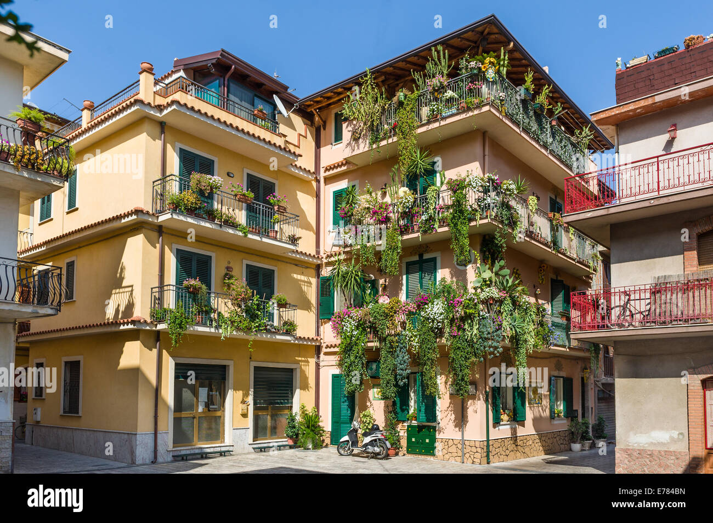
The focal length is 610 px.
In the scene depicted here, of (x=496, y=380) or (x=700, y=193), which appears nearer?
(x=700, y=193)

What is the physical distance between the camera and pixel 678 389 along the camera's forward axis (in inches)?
561

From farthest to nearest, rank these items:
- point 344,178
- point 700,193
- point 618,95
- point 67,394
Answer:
point 344,178
point 67,394
point 618,95
point 700,193

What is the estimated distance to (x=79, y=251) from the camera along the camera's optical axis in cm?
2023

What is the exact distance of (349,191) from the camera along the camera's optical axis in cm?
2189

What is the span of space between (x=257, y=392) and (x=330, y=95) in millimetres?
11196

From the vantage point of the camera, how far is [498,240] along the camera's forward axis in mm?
18688

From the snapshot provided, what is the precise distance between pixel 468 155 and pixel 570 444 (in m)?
11.6

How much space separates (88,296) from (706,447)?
17.7 metres

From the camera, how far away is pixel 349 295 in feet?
71.1

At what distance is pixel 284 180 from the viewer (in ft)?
75.0

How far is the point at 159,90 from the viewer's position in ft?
62.8

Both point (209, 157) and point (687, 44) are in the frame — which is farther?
point (209, 157)

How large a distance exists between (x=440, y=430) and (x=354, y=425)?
2790mm

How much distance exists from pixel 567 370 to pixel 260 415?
1200cm

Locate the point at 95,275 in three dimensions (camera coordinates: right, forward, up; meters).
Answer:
(-8.26, 19.30, -0.43)

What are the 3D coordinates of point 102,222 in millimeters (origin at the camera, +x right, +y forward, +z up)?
(-7618, 18297, 1186)

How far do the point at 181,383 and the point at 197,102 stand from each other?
8880mm

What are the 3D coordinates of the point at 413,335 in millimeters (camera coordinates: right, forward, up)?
(1749, 18594, -2260)

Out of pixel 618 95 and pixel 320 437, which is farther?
pixel 320 437

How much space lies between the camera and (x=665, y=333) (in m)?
13.8

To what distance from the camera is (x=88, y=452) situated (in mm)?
18172

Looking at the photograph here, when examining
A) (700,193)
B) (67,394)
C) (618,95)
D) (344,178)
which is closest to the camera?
(700,193)
